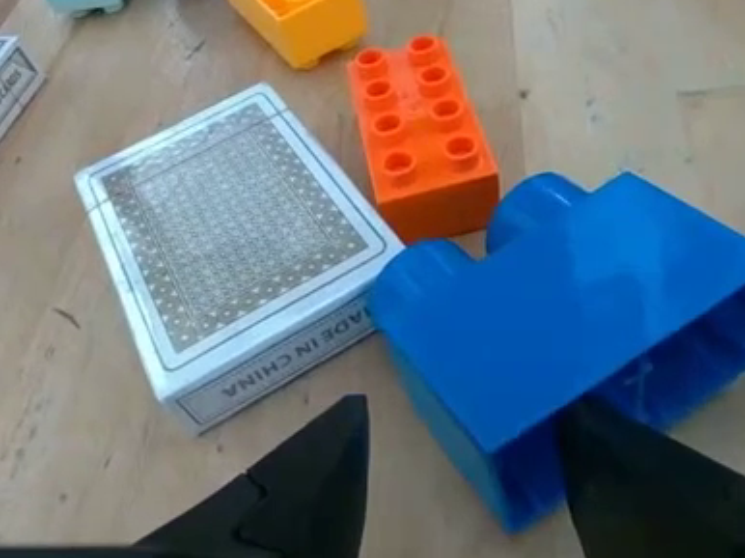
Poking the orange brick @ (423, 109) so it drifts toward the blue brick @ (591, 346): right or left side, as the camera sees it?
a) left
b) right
a) left
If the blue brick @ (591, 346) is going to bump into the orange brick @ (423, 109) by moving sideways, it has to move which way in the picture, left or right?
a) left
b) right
a) left
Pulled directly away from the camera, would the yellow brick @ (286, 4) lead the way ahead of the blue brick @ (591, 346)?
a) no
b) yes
b) yes
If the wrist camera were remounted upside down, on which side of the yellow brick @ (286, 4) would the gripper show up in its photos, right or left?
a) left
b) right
a) left
